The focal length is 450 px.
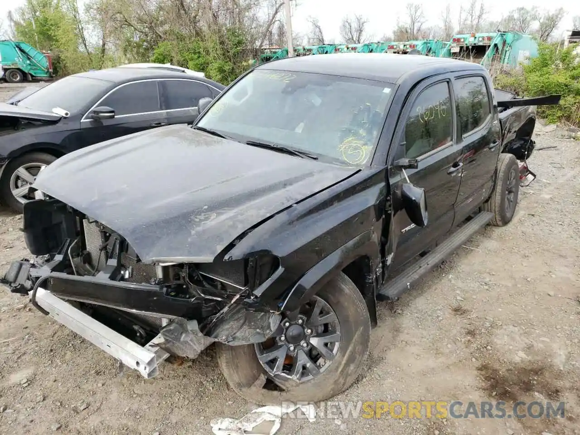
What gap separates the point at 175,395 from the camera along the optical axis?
2.79m

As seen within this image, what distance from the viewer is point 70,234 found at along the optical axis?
2938 millimetres

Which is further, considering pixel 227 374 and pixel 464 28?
pixel 464 28

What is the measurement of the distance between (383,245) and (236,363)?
124 centimetres

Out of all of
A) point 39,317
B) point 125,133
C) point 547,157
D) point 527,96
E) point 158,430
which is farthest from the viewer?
point 527,96

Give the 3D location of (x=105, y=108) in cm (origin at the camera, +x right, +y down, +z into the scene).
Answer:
(-228, -134, 556)

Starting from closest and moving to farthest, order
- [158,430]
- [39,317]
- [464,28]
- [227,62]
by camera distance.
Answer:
[158,430] → [39,317] → [227,62] → [464,28]

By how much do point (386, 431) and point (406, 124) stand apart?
1.97 metres

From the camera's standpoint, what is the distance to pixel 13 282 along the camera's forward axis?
2.75 m

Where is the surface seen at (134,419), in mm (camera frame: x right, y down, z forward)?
(-897, 1166, 2602)

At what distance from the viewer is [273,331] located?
234 centimetres

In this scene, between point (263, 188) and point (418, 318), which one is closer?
point (263, 188)

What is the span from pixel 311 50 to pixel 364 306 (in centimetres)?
1806

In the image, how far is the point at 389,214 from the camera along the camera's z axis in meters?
2.98

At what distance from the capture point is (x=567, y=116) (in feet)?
38.5

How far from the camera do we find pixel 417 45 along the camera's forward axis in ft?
51.8

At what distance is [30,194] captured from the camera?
3.47 meters

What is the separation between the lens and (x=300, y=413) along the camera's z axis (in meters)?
2.70

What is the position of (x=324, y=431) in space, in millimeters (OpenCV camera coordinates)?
(196, 1223, 2578)

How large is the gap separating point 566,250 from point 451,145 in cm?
242

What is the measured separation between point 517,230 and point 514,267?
41.9 inches

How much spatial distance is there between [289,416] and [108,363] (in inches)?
50.3

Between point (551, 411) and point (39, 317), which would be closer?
point (551, 411)
